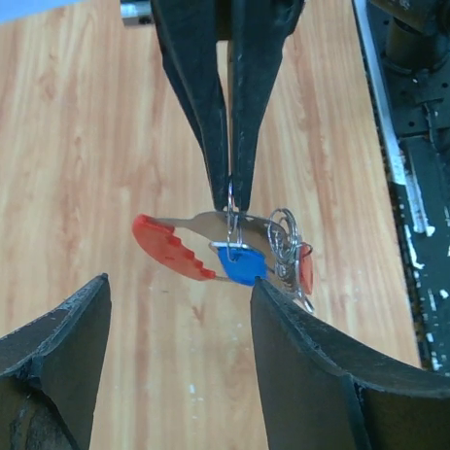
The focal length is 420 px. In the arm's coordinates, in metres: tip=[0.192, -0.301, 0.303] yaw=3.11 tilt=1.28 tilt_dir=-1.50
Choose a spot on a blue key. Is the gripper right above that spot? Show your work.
Blue key: at (244, 267)
Spot straight below the gripper: (278, 359)
Offset right in the image: about 0.014 m, after correcting for the viewing angle (in raw pixels, the point is left of the landing spot)
Offset up in the image: about 0.020 m
Image right, in the arm's axes = (cos(yaw), sin(yaw)) = (cos(3.11), sin(3.11)) = (-1.000, 0.032)
Image up, in the arm's axes = (-sin(yaw), cos(yaw)) = (-0.032, -1.000)
Move = offset right * image right + offset up * image up = 0.014 * (-1.000, 0.032) + 0.020 * (-0.032, -1.000) = (-0.015, -0.020) m
Goal = tip + move = (0.192, -0.301) + (-0.015, -0.020) = (0.177, -0.321) m
Distance to move = sqrt((-0.015)^2 + (-0.020)^2) = 0.025 m
Lined up (within 0.02 m)? 0.025 >= 0.02, so no
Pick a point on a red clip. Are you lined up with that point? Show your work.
Red clip: at (157, 242)
Spot straight below the gripper: (278, 359)
Offset right in the image: about -0.031 m
Offset up in the image: about 0.040 m
Image right, in the arm's axes = (cos(yaw), sin(yaw)) = (cos(3.11), sin(3.11)) = (-1.000, 0.032)
Image up, in the arm's axes = (-sin(yaw), cos(yaw)) = (-0.032, -1.000)
Move = offset right * image right + offset up * image up = -0.031 * (-1.000, 0.032) + 0.040 * (-0.032, -1.000) = (0.030, -0.041) m
Goal = tip + move = (0.192, -0.301) + (0.030, -0.041) = (0.222, -0.342) m
Distance to move = sqrt(0.030^2 + (-0.041)^2) = 0.051 m
Lined up (within 0.02 m)? 0.051 >= 0.02, so no
